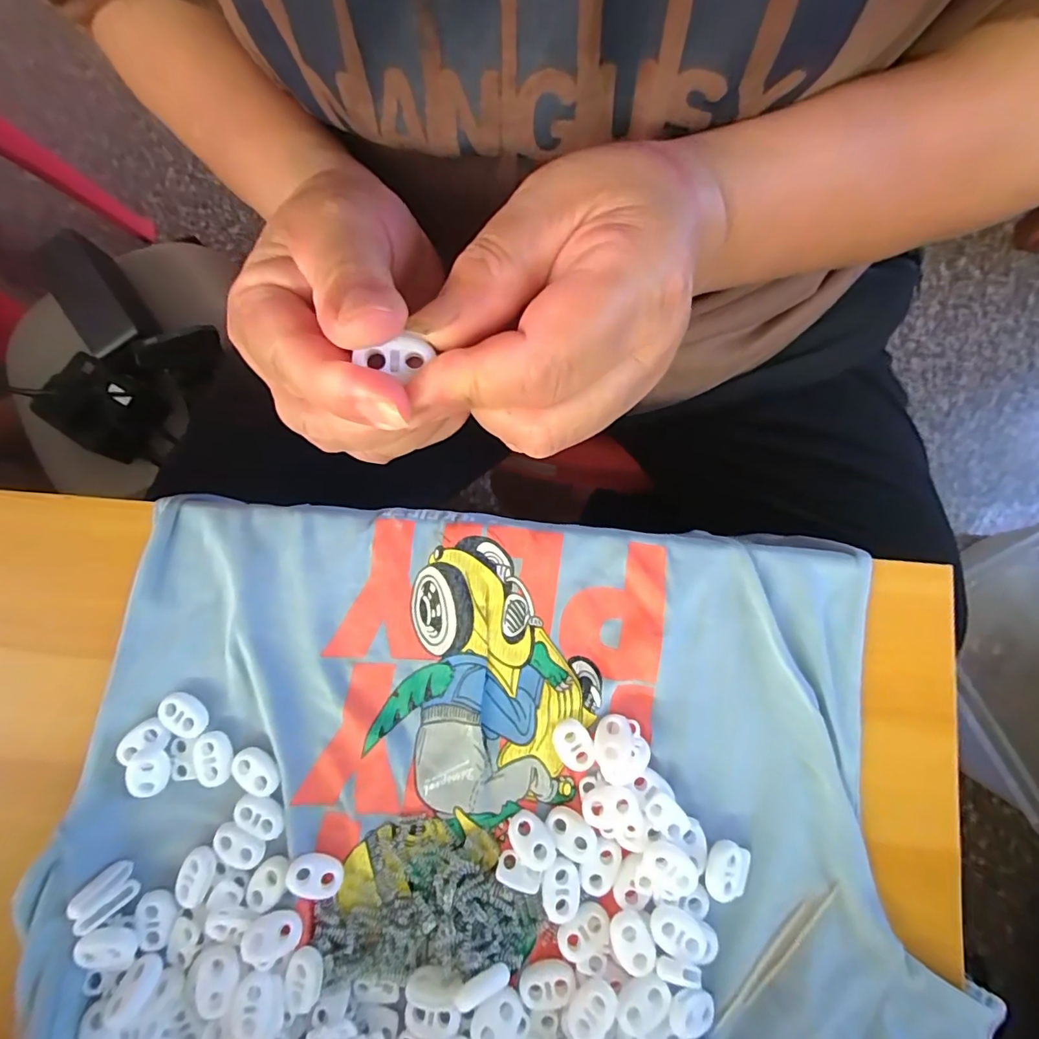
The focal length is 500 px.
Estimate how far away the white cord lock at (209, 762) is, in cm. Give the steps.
Edges: (212, 731), (212, 787)
Actual span ≈ 2.5 cm
Span in the image = 787 - 731 = 56 px
Distance = focal length * actual span / span in the image = 500 * 2.5 / 56 = 22.3 cm
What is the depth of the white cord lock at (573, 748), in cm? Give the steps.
Edges: (573, 719), (574, 772)
Actual span ≈ 2.2 cm
Span in the image = sqrt((574 - 573)^2 + (772 - 719)^2) = 53 px
Distance = focal length * actual span / span in the image = 500 * 2.2 / 53 = 20.8 cm
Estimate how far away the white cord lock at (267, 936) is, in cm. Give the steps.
Edges: (242, 959), (299, 915)
Actual span ≈ 2.9 cm
Span in the image = sqrt((299 - 242)^2 + (959 - 915)^2) = 72 px
Distance = focal length * actual span / span in the image = 500 * 2.9 / 72 = 20.1 cm
